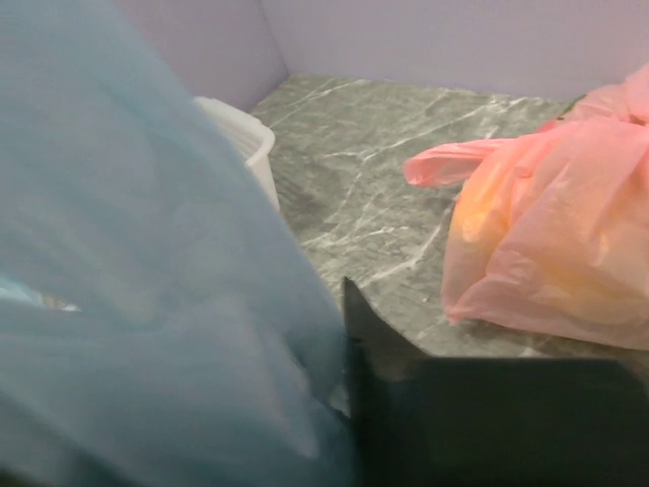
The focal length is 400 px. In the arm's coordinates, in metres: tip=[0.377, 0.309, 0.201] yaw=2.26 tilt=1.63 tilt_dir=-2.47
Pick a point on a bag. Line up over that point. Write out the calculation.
Bag: at (549, 244)
Where the gripper would land: (426, 441)
Offset right in the picture ≈ 0.103 m
Offset up in the picture ≈ 0.069 m
Picture right, in the arm's axes = (cos(yaw), sin(yaw)) = (cos(2.26), sin(2.26)) = (-0.636, 0.772)
Picture up, in the arm's axes = (-sin(yaw), cos(yaw)) = (-0.772, -0.636)
Move = offset right · picture right + offset up · picture up = 0.103 · (-0.636, 0.772) + 0.069 · (-0.772, -0.636) = (-0.119, 0.036) m
Goal = tip + move = (0.377, 0.309) + (-0.119, 0.036) = (0.258, 0.345) m
Length of the move = √((-0.119)² + 0.036²) = 0.124 m
Already lined up (within 0.02 m)? 0.124 ≥ 0.02, so no
